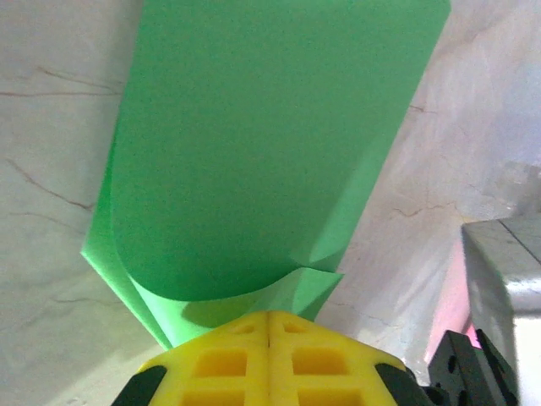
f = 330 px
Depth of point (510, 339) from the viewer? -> 3.5 in.
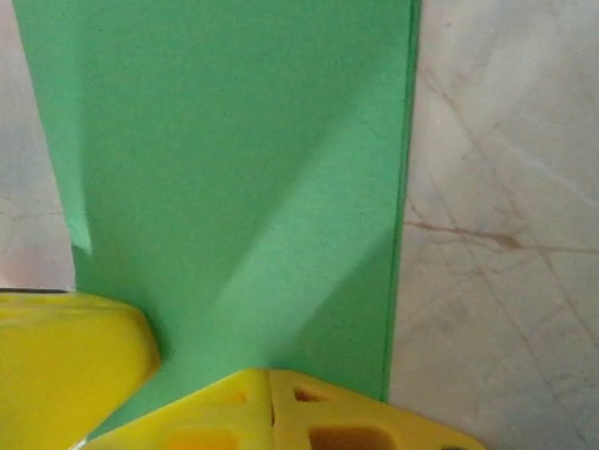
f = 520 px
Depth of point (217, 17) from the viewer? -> 2.9 in.
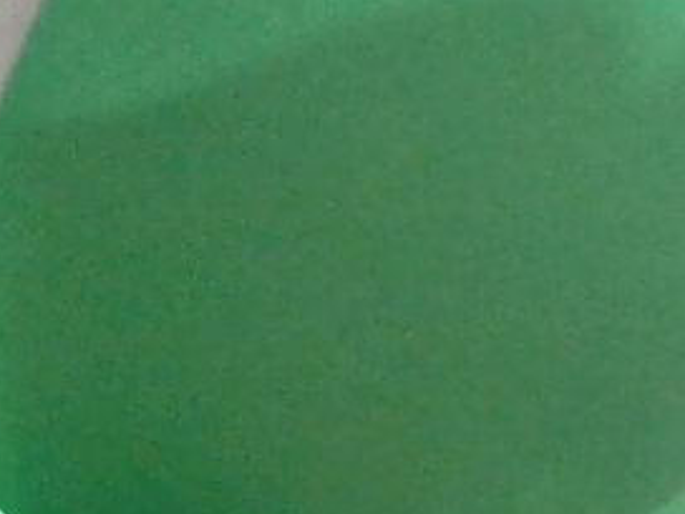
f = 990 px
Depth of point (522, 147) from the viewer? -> 3.2 in.
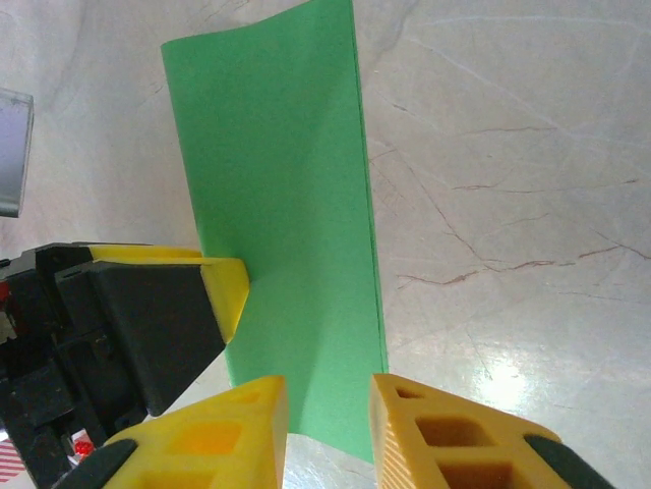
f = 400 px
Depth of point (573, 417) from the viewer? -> 5.0 in.
